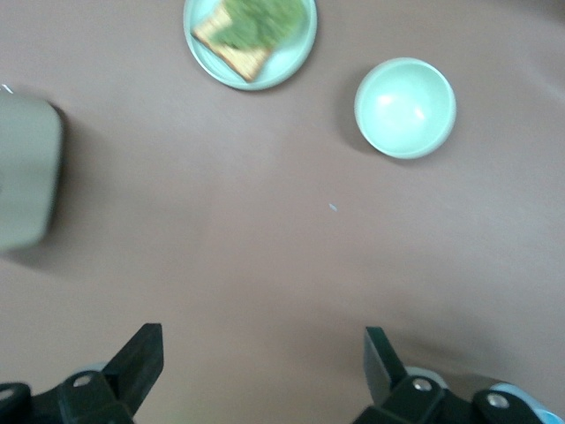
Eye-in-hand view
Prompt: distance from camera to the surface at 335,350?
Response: 57.8 cm

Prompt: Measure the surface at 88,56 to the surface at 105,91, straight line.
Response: 6.2 cm

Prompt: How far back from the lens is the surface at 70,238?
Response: 59.8 cm

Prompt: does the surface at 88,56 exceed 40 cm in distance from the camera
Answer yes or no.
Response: Yes

